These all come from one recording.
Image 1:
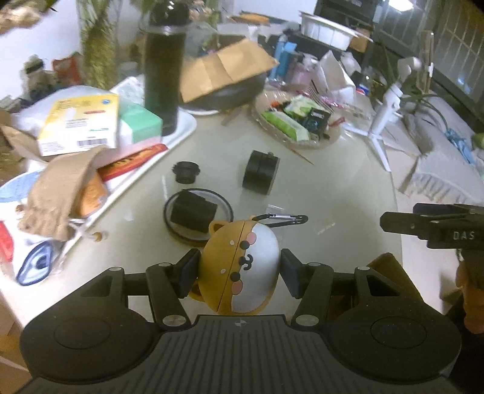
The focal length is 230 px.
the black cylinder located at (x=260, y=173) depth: 29.6 cm.
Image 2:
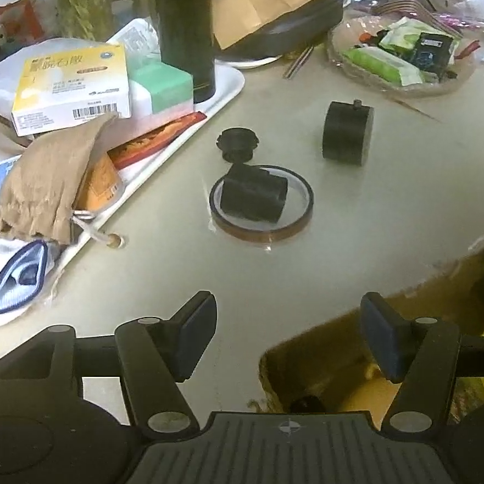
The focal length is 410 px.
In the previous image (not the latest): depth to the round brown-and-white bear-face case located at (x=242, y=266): 11.6 cm.
